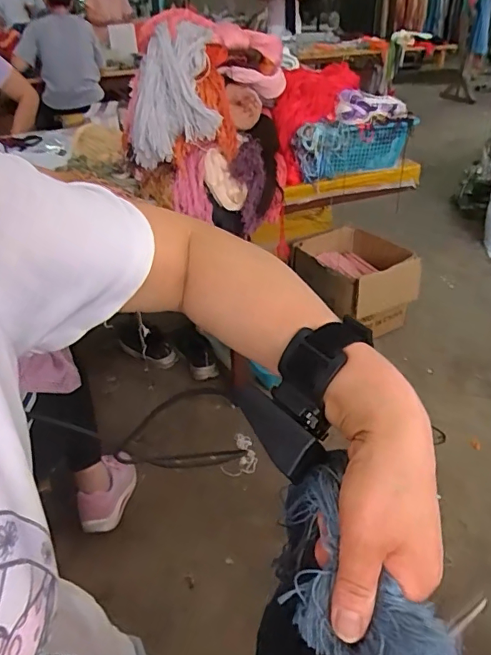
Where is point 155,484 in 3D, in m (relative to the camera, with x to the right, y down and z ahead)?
(-0.234, 0.408, 1.249)

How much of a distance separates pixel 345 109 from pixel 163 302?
94.8 centimetres

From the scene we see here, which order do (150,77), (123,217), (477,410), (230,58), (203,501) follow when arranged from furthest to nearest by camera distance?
(477,410), (203,501), (230,58), (150,77), (123,217)

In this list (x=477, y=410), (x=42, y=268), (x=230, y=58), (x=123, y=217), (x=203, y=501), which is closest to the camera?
(x=42, y=268)

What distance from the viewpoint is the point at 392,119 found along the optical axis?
112.2cm

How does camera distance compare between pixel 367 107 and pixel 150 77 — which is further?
pixel 367 107

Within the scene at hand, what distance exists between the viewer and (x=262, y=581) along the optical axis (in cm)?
104.0

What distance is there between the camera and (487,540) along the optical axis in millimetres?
1088

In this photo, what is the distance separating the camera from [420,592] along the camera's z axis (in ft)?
0.782

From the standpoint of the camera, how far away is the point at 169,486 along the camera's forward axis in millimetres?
1244

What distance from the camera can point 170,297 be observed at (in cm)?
35.0

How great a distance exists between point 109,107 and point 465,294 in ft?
5.040

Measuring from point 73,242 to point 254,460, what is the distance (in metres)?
1.130

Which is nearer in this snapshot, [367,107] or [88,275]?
[88,275]

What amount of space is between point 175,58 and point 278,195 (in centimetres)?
34.4

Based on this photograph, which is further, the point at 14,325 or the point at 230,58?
the point at 230,58

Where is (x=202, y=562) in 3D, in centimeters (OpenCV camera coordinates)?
(-9.9, 53.3, 108.9)

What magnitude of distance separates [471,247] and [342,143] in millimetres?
1378

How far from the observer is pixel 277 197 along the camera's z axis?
1.065 metres

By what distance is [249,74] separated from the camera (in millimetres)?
1085

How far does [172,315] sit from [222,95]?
2.522 feet

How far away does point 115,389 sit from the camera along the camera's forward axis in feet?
5.269

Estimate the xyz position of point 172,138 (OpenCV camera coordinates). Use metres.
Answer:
(-0.152, -0.394, 0.999)
